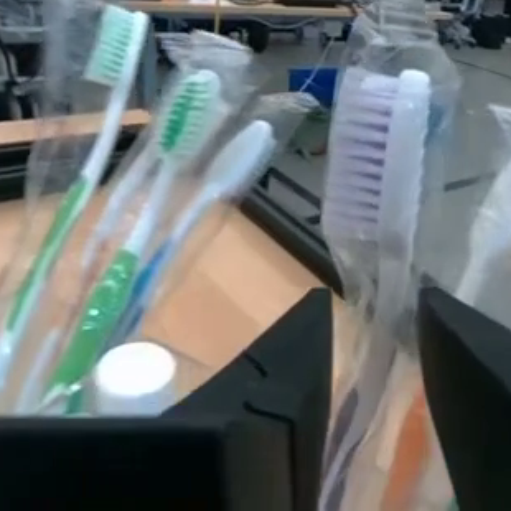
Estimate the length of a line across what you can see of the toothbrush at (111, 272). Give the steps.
Real size ≈ 12.0 cm
Edges: (46, 400), (214, 73)
Apparent size = √((214 − 46)² + (400 − 73)²) = 368 px
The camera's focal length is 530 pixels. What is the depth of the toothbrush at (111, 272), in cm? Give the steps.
Distance = focal length × real size / apparent size = 530 × 12.0 / 368 = 17.3 cm
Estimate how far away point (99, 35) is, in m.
0.19
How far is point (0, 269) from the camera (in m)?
0.34
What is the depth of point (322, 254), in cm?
37.7
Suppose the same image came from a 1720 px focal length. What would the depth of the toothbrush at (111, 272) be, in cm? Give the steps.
Distance = focal length × real size / apparent size = 1720 × 12.0 / 368 = 56.1 cm
